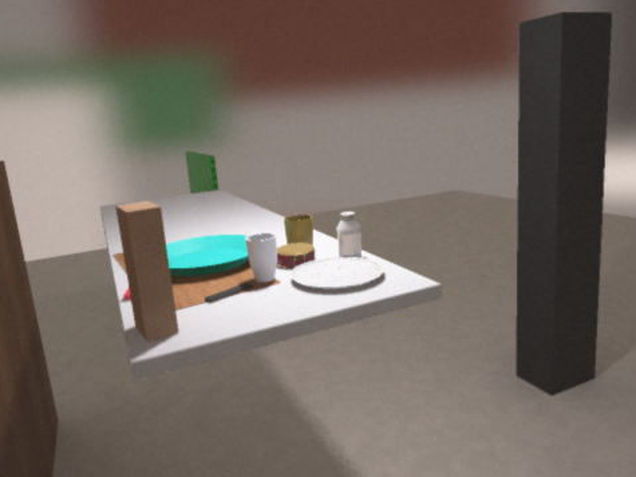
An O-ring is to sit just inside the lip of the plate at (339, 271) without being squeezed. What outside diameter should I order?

Approx. 17 centimetres

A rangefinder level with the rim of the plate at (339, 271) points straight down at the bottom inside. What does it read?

Approx. 1 centimetre

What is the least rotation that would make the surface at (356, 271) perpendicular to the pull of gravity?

Approx. 2°

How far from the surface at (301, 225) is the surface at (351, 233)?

Approx. 13 centimetres

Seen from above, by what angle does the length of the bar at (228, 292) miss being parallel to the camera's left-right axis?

Approx. 45°

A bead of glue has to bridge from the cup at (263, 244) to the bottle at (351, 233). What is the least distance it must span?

Approx. 15 centimetres

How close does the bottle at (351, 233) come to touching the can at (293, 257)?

Approx. 5 centimetres

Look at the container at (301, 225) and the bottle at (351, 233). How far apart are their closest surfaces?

Approx. 8 centimetres

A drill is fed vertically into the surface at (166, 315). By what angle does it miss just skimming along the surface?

Approx. 0°

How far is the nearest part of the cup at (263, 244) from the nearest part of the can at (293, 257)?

Approx. 4 centimetres

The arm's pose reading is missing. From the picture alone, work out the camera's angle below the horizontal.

Approx. 14°

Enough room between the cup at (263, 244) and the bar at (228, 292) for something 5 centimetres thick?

Nope

